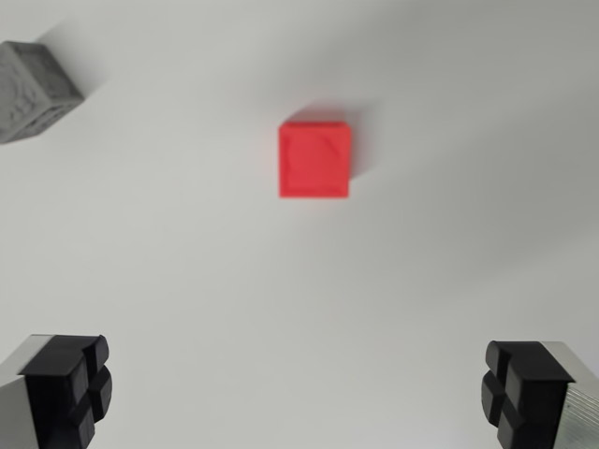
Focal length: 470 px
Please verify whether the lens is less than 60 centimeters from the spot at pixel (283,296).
yes

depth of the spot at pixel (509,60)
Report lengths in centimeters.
roughly 37.8 centimeters

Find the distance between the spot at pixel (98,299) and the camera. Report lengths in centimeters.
roughly 44.7 centimeters

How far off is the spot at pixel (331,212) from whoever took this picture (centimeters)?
roughly 41.8 centimeters

